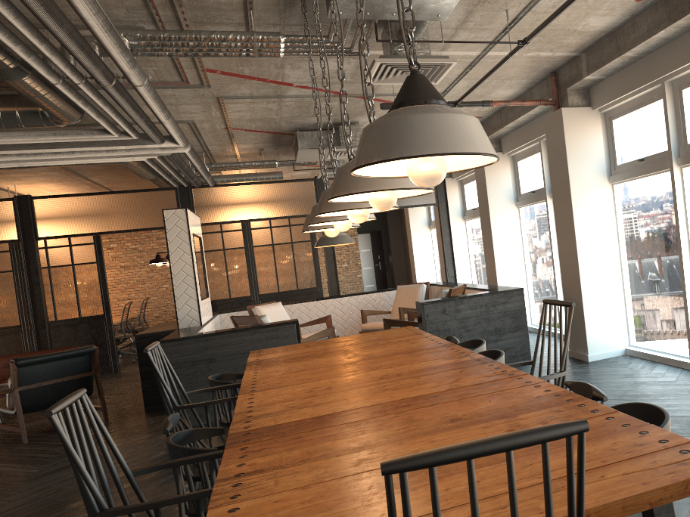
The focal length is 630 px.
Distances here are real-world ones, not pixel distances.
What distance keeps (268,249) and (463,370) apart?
29.7ft

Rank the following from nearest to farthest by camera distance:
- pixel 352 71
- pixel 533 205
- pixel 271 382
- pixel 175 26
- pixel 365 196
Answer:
pixel 365 196 → pixel 271 382 → pixel 175 26 → pixel 352 71 → pixel 533 205

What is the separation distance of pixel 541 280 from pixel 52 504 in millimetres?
5994

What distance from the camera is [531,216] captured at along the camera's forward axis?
862 centimetres

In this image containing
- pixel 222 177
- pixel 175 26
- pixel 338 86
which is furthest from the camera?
pixel 222 177

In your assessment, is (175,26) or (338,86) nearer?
(175,26)

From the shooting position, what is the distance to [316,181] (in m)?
10.7

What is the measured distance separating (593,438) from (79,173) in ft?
34.5

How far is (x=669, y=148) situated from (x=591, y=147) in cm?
120

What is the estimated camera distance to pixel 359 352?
3.92 m

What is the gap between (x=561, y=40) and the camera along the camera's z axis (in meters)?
5.36

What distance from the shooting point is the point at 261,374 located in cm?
367

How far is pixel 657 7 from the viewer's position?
14.8ft

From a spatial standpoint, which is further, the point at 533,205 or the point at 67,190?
the point at 67,190

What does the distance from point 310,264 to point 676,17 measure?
827cm

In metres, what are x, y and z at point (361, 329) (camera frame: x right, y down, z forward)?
(0.24, 0.98, 9.05)

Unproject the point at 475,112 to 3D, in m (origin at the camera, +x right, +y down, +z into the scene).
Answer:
(1.68, -1.93, 8.22)

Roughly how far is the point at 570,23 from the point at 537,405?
13.1ft

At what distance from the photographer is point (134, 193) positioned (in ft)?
34.4

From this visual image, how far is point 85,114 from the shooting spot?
732cm

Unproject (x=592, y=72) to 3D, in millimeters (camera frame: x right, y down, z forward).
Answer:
(2296, -1794, 5640)

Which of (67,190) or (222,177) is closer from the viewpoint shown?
(222,177)

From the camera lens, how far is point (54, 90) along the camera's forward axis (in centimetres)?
532
